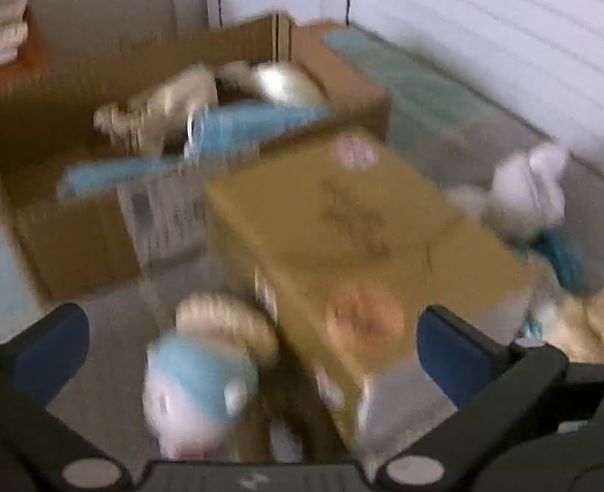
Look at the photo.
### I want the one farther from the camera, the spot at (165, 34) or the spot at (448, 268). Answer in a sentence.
I think the spot at (165, 34).

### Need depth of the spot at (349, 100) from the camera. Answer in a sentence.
I'd estimate 339 mm.

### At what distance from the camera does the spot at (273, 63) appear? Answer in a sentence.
The depth is 398 mm.

